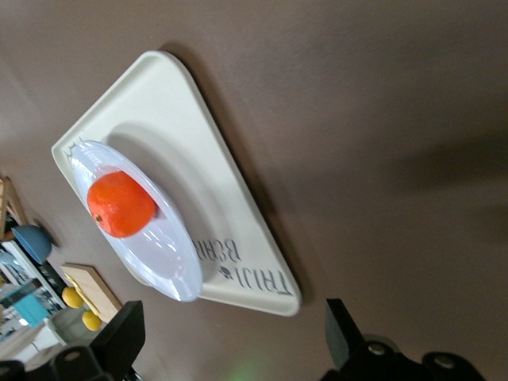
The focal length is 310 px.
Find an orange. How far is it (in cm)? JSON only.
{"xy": [121, 206], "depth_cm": 32.4}
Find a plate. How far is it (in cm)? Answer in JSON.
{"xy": [161, 254], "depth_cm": 43.7}
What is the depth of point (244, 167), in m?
0.25
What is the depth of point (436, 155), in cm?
15.7
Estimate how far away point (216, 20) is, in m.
0.19
